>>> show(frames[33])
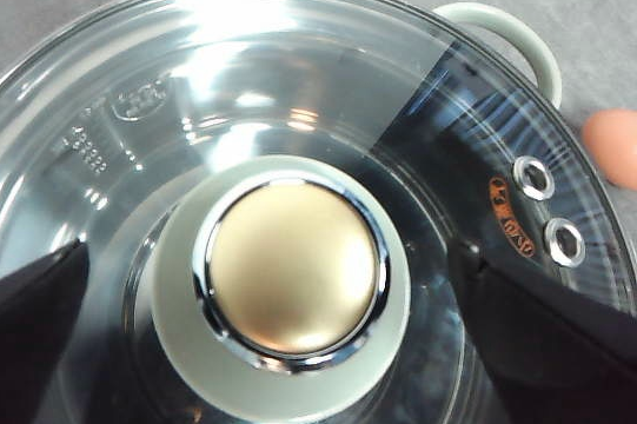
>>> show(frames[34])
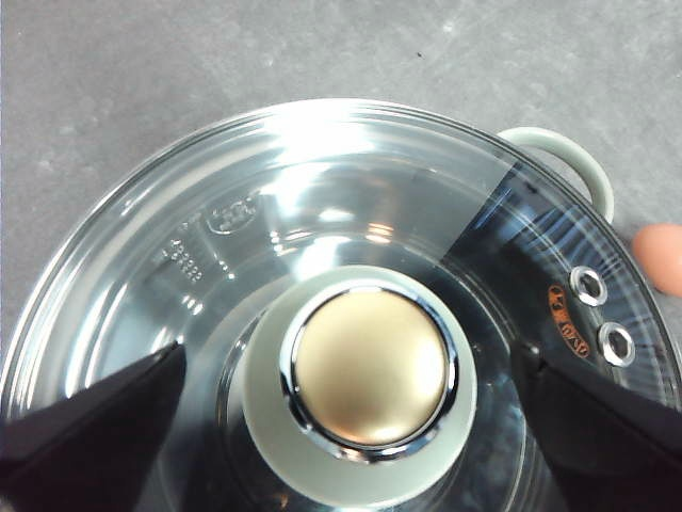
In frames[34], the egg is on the right.
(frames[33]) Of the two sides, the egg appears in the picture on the right.
